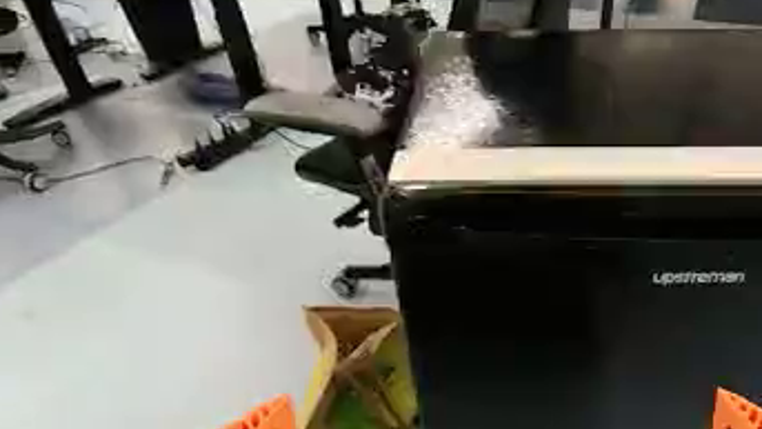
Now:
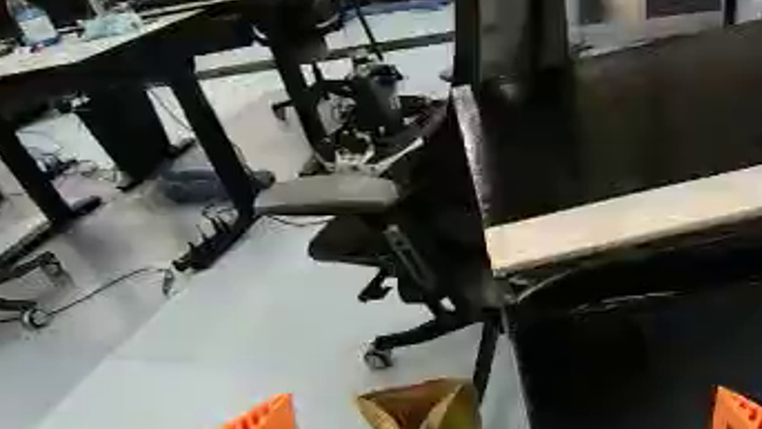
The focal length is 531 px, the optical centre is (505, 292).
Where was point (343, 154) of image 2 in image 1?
[363, 88]
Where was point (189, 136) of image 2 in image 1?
[220, 40]
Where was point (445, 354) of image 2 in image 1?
hidden
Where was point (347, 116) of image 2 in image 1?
[375, 52]
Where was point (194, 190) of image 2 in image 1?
[212, 92]
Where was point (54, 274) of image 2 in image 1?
[62, 144]
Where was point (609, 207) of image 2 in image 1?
[510, 154]
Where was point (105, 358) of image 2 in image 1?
[94, 233]
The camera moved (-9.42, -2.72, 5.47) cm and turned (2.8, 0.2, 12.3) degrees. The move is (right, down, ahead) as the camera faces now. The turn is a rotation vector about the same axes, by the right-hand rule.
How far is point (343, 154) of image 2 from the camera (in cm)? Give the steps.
Same point in image 1: (363, 88)
Lens distortion: small
Corrected for the turn = (363, 88) rotated by (-2.8, -0.2, -12.3) degrees = (326, 151)
Parallax in x = 326 - 343 = -17 px
Pixels from centre = 326 - 505 = -179 px
Depth = (focal length · move right - pixels from centre · move ahead) / parallax = (531 · (-9.42) - (-179) · 5.47) / (-17) = (-5002.02 - (-979.13)) / (-17) = -4022.89 / (-17) = 236.6 cm
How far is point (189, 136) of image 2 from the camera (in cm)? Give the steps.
Same point in image 1: (220, 40)
Lens distortion: small
Corrected for the turn = (220, 40) rotated by (-2.8, -0.2, -12.3) degrees = (179, 135)
Parallax in x = 179 - 189 = -10 px
Pixels from centre = 179 - 505 = -326 px
Depth = (focal length · move right - pixels from centre · move ahead) / parallax = (531 · (-9.42) - (-326) · 5.47) / (-10) = (-5002.02 - (-1783.22)) / (-10) = -3218.8 / (-10) = 321.9 cm
